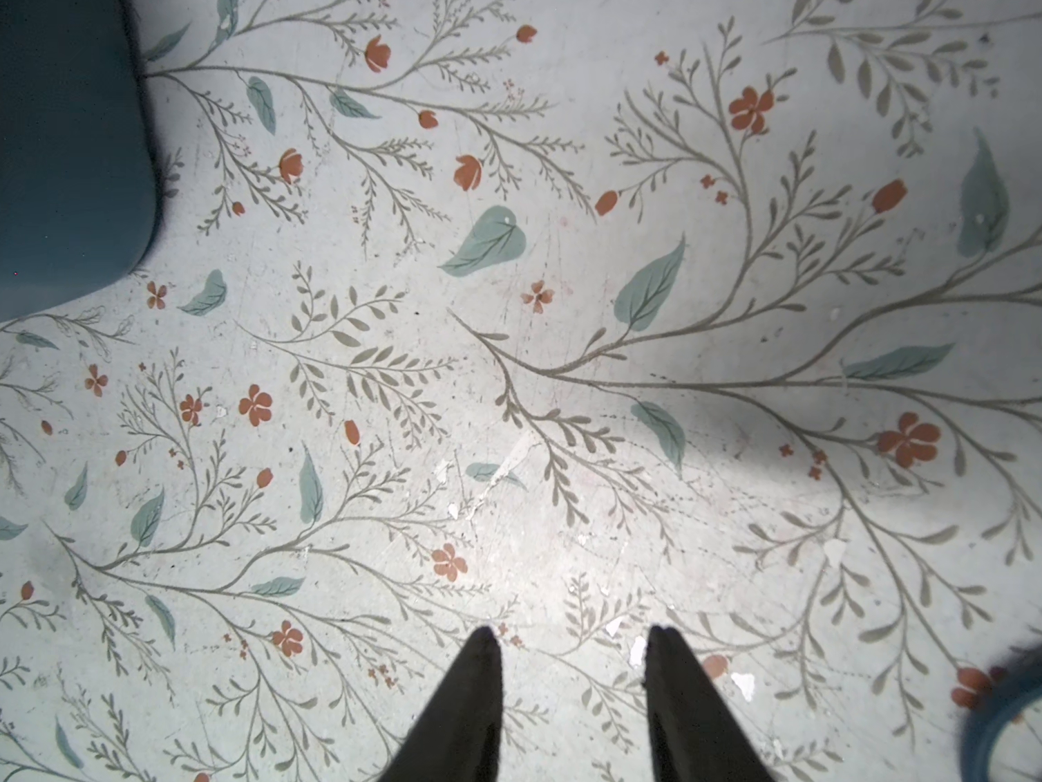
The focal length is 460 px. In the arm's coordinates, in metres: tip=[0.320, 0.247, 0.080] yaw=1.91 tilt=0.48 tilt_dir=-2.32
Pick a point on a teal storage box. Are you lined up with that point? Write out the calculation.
Teal storage box: pixel (49, 177)
Where the gripper would land: (630, 532)
Gap right in the picture ≈ -0.194 m
Gap up in the picture ≈ 0.114 m
Picture right, in the arm's axes = (cos(yaw), sin(yaw)) = (cos(1.91), sin(1.91)) = (-0.333, 0.943)
Picture up, in the arm's axes = (-sin(yaw), cos(yaw)) = (-0.943, -0.333)
Move = gap right · picture right + gap up · picture up = -0.194 · (-0.333, 0.943) + 0.114 · (-0.943, -0.333) = (-0.043, -0.221) m
Target = tip + move = (0.320, 0.247) + (-0.043, -0.221) = (0.277, 0.026) m
Length of the move = √((-0.043)² + (-0.221)²) = 0.225 m
Lined up (within 0.02 m)? 0.225 ≥ 0.02, so no
